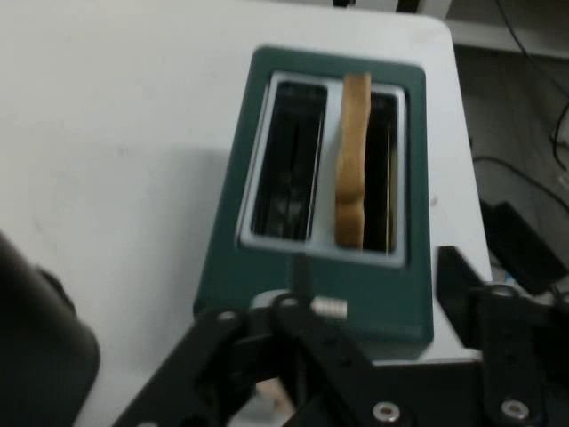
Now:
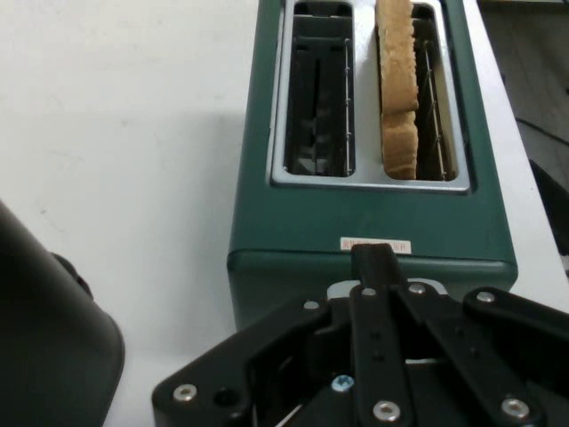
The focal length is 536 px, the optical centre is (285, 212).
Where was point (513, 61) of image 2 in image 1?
[501, 104]
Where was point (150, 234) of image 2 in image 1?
[134, 258]
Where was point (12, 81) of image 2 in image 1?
[22, 99]
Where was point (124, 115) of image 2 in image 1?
[121, 142]
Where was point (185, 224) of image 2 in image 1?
[166, 251]
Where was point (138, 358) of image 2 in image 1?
[111, 371]
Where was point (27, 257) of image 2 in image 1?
[25, 286]
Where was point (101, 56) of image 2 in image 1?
[107, 83]
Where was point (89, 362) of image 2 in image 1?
[68, 374]
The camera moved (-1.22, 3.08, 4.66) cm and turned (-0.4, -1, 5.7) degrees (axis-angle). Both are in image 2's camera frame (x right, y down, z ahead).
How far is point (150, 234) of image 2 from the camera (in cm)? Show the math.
Match in image 1: (134, 258)
Lens distortion: small
Without the rotation = (134, 258) rotated by (0.4, 1, -5.7) degrees = (149, 268)
Shift in y = 268 − 234 = 34 px
Pixels from centre = 268 − 212 = 56 px
Depth = (focal length × move down − pixels from centre × move ahead) ÷ shift = (536 × 3.08 − 56 × 4.66) ÷ 34 = (1650.88 − 260.96) ÷ 34 = 1389.92 ÷ 34 = 40.9 cm
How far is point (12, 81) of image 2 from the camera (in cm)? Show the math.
Match in image 1: (22, 99)
Lens distortion: small
Without the rotation = (22, 99) rotated by (0.4, 1, -5.7) degrees = (23, 122)
Shift in y = 122 − 81 = 41 px
Pixels from centre = 122 − 212 = -90 px
Depth = (focal length × move down − pixels from centre × move ahead) ÷ shift = (536 × 3.08 − (-90) × 4.66) ÷ 41 = (1650.88 − (-419.4)) ÷ 41 = 2070.28 ÷ 41 = 50.5 cm
